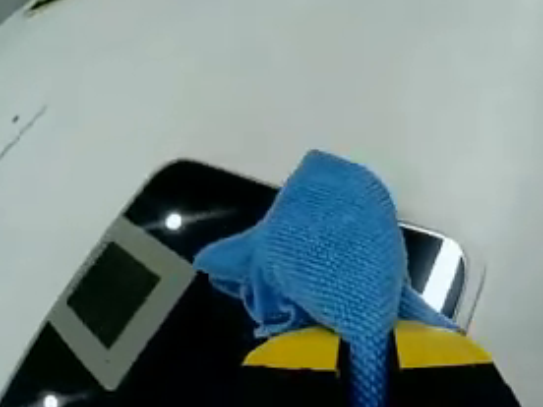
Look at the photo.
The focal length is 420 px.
If I'm looking through this camera, how far away is the white table at pixel (x=532, y=152)? about 15.4 cm
If I'm looking through this camera, how far away is the blue cloth at pixel (x=325, y=250)? about 11.8 cm
If I'm looking through this camera, how far away is the surface at (x=427, y=234)? about 14.5 cm
If I'm looking through this camera, how far away is the surface at (x=150, y=130)? about 25.0 cm
If I'm looking through this camera, how far away is the surface at (x=353, y=91)? about 21.4 cm
If I'm looking through this camera, how far away is the surface at (x=0, y=132)? about 33.7 cm
